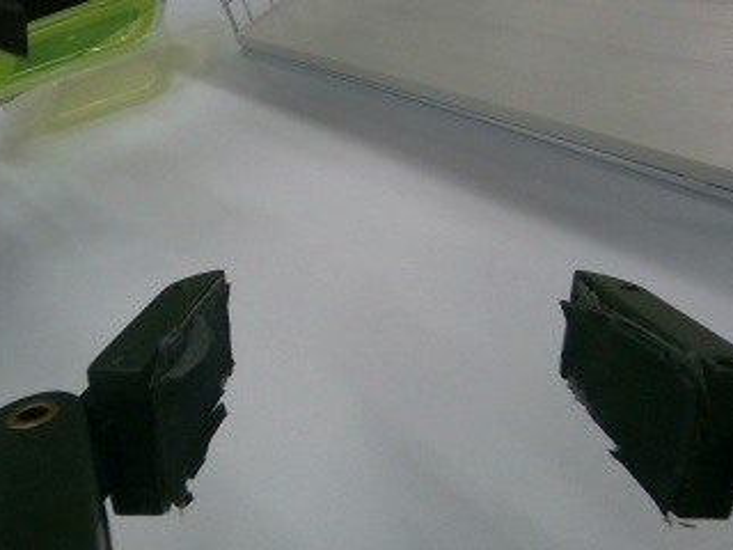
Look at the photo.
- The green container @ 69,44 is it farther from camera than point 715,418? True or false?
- true
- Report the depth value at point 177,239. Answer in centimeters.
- about 28cm
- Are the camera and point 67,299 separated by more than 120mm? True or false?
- true
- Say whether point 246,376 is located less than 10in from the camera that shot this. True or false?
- true
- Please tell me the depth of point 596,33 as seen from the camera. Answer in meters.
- about 0.28m
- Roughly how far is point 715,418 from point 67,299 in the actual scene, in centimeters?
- about 30cm
